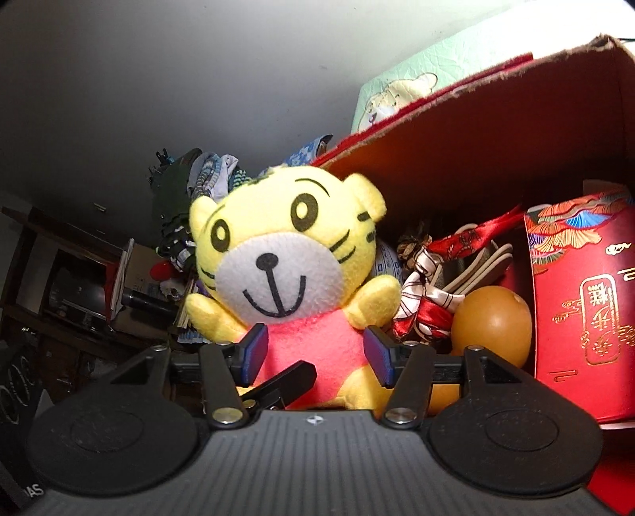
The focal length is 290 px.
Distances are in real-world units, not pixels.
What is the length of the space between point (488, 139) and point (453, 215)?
7.7 cm

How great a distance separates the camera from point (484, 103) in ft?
0.401

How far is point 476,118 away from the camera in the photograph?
132 millimetres

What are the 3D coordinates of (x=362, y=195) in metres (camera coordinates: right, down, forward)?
(0.030, -0.040, 0.187)

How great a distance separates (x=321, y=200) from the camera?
0.167m

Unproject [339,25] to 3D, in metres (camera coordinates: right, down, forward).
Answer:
(0.038, -0.387, 0.384)

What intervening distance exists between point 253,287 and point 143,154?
0.919 metres

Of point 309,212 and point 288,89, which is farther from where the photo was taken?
point 288,89

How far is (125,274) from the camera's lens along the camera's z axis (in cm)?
97.6

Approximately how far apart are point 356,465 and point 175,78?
28.98 inches

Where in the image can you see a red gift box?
(587,317)

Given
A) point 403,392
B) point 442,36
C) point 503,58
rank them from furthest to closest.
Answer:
point 442,36 → point 503,58 → point 403,392

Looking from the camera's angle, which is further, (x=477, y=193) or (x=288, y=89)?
(x=288, y=89)

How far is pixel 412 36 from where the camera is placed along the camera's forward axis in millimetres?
370

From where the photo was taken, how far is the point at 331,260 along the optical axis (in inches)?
6.57

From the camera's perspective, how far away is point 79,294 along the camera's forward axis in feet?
7.387

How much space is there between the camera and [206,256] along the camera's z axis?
17.7cm

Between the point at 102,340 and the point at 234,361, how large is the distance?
3.061 meters
